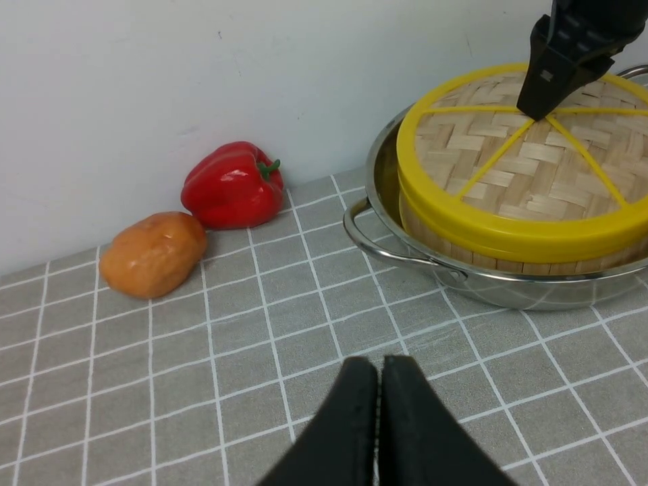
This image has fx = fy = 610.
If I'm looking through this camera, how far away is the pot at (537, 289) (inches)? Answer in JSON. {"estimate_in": 15.9}
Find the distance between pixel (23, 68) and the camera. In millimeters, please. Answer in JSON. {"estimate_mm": 494}
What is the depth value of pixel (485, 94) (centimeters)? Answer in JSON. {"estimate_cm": 48.4}
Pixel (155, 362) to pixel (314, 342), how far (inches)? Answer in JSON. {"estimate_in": 4.9}
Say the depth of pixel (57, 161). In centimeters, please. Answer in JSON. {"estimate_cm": 54.9}
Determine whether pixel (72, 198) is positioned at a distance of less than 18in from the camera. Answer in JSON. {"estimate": false}
